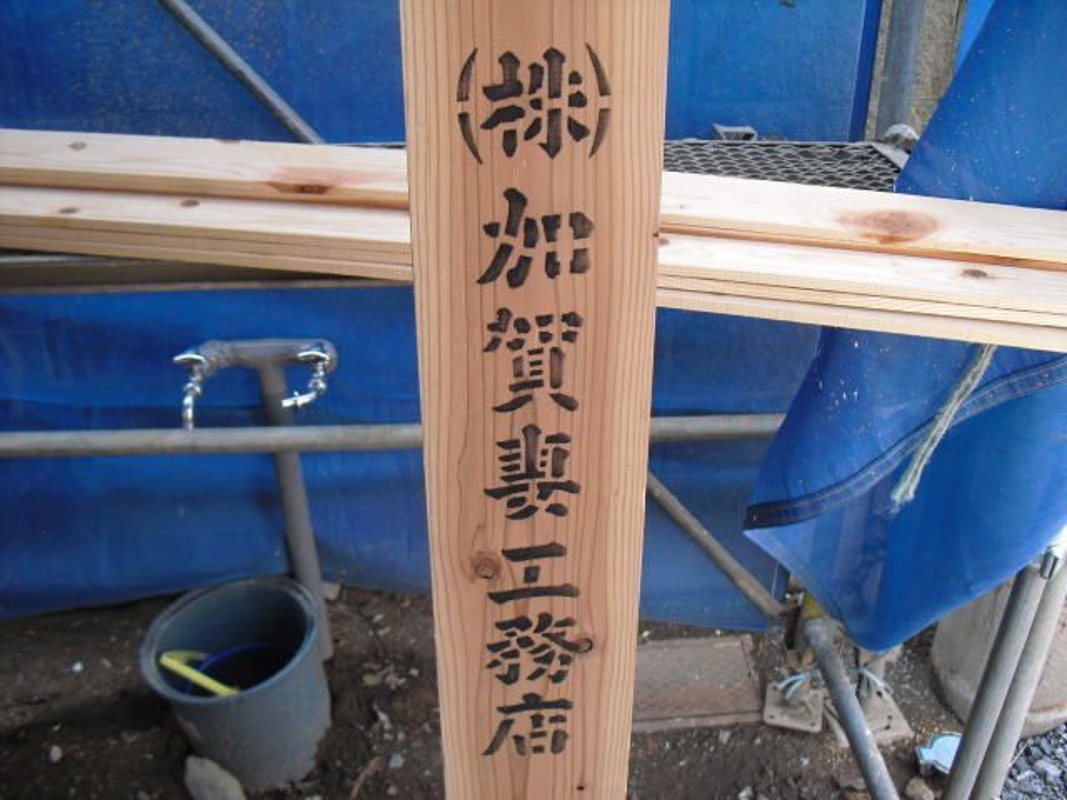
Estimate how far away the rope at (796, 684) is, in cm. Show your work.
Opposite edges: (780, 693), (816, 669)
Actual span ≈ 8.5 cm
Span in the image = √((816 - 780)² + (693 - 669)²) = 43 px
Focal length ≈ 1110 px
Distance = focal length · actual span / span in the image = 1110 · 8.5 / 43 = 219.4 cm
